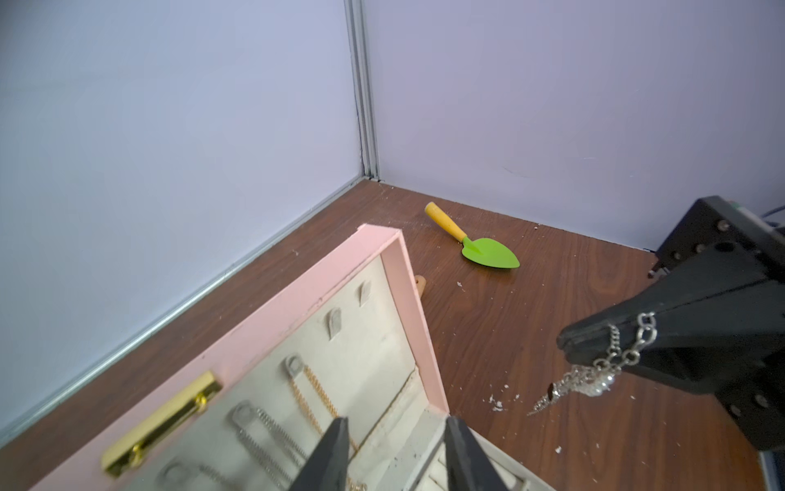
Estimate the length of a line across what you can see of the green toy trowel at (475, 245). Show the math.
Actual size ≈ 16.4 cm
Opposite edges: (434, 220), (512, 268)
Apparent size = √((512 − 434)² + (268 − 220)²) = 92 px
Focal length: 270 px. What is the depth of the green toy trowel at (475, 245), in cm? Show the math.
Depth = focal length × actual size / apparent size = 270 × 16.4 / 92 = 48.1 cm
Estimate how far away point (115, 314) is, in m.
0.405
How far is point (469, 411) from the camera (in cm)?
30.7
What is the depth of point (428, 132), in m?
0.636
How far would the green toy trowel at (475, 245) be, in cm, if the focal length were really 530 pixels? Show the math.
Depth = focal length × actual size / apparent size = 530 × 16.4 / 92 = 94.5 cm
